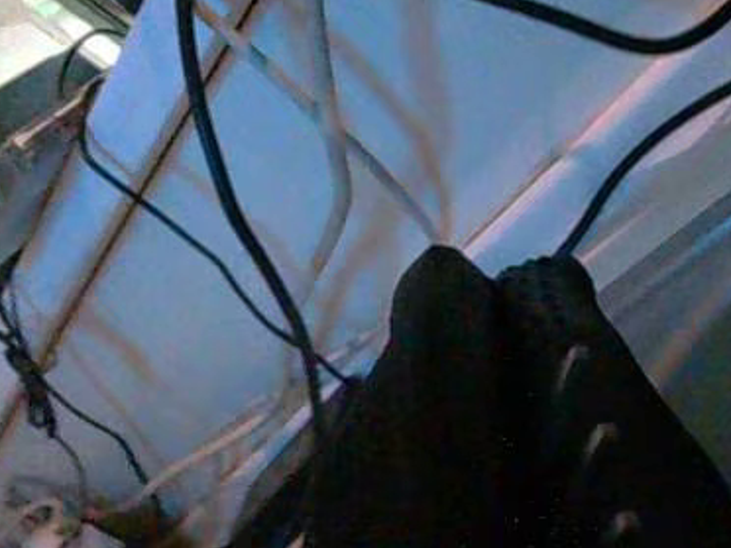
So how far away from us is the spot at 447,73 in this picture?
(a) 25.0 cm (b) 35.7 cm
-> (b)
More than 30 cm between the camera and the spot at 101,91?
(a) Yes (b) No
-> (a)
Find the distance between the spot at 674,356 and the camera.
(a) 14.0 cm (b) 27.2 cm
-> (b)
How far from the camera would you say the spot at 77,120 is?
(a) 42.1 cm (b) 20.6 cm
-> (a)
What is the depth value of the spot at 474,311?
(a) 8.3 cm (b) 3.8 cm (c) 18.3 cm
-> (a)
